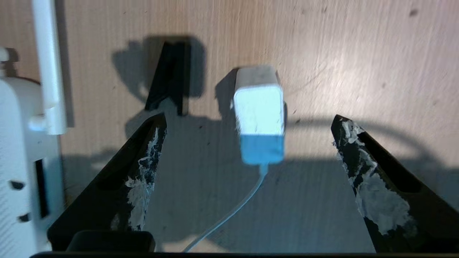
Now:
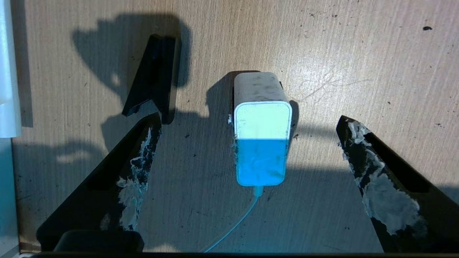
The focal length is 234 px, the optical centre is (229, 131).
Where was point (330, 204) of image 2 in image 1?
[336, 184]
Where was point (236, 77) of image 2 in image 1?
[238, 71]
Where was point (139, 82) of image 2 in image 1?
[157, 82]
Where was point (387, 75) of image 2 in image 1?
[380, 59]
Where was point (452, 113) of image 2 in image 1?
[448, 90]
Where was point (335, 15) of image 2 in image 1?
[325, 9]
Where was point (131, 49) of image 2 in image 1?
[149, 56]
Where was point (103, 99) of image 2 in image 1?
[129, 100]
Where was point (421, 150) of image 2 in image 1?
[421, 128]
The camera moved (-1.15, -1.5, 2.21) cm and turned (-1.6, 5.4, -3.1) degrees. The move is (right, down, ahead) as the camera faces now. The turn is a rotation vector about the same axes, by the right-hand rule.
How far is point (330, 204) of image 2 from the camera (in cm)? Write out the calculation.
Same point in image 1: (336, 184)
Lens distortion: small
Corrected for the turn = (336, 184) rotated by (1.6, -5.4, 3.1) degrees = (307, 180)
Disparity in y = 180 - 204 = -24 px
Pixels from centre = 180 - 131 = 49 px
Depth = (focal length · move down - pixels from centre · move ahead) / disparity = (234 · (-1.5) - 49 · 2.21) / (-24) = (-351 - 108.29) / (-24) = -459.29 / (-24) = 19.1 cm
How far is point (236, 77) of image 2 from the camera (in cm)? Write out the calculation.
Same point in image 1: (238, 71)
Lens distortion: small
Corrected for the turn = (238, 71) rotated by (1.6, -5.4, 3.1) degrees = (219, 64)
Disparity in x = 219 - 236 = -17 px
Pixels from centre = 219 - 229 = -10 px
Depth = (focal length · move right - pixels from centre · move ahead) / disparity = (234 · (-1.15) - (-10) · 2.21) / (-17) = (-269.1 - (-22.1)) / (-17) = -247 / (-17) = 14.5 cm
